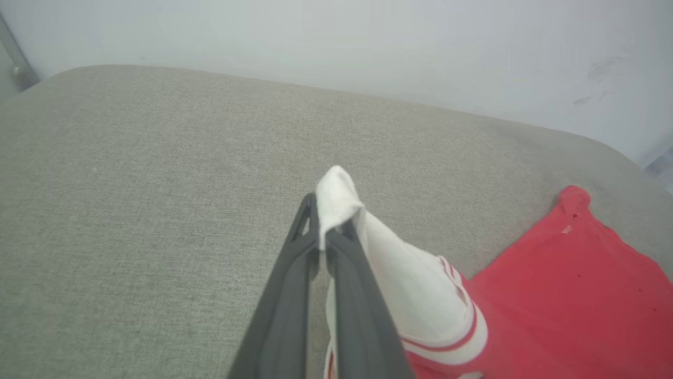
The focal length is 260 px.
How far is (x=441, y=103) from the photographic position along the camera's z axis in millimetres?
688

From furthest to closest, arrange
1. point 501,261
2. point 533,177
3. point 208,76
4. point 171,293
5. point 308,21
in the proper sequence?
point 308,21
point 208,76
point 533,177
point 501,261
point 171,293

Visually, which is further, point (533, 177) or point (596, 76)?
point (596, 76)

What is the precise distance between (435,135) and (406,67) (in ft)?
1.021

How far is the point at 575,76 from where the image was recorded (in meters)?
0.650

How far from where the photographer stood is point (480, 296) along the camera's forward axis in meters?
0.209

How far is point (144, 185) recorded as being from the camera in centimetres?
23.2

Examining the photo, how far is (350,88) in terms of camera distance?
2.116 feet

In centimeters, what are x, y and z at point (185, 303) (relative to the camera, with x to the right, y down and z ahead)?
(-10.1, 8.4, 17.3)

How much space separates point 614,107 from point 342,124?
0.894 meters

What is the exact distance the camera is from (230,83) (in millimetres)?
410

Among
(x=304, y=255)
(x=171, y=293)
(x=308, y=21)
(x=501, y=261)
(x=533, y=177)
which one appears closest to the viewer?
(x=304, y=255)

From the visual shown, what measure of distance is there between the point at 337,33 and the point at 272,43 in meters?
0.145

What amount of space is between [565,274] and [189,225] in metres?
0.346

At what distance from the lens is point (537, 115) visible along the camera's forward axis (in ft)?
2.382

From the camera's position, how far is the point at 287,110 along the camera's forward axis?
0.367 m

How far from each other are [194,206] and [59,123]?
0.697 ft

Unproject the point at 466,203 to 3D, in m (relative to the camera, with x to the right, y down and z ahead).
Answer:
(0.147, 0.026, 0.286)

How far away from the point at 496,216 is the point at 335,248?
27.4 centimetres

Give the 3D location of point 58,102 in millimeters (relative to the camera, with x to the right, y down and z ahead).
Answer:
(-347, -97, 309)

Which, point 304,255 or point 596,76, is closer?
point 304,255

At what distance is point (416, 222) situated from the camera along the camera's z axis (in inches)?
10.04

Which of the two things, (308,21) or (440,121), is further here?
(308,21)
